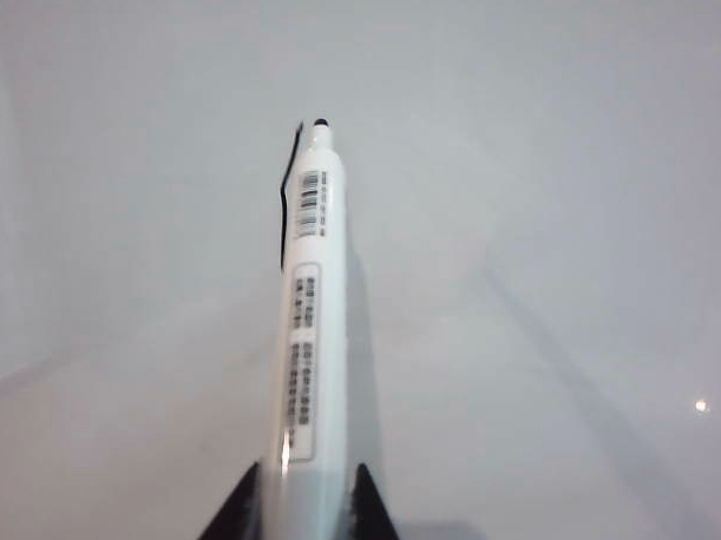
The surface at 436,517 has a depth from the camera of 0.23 meters.
Along the camera's viewing axis, the surface at 384,442 is 0.23 meters out.
In this photo, of the surface at 38,328 and the surface at 364,499, the more distant one is the surface at 38,328.
The camera sees the surface at 51,329 at a depth of 0.33 meters.
Straight-line distance, the surface at 51,329 to the surface at 364,499: 0.31 meters.
In the real scene, the surface at 436,517 and the surface at 243,450 are separated by 0.11 meters, point to point.
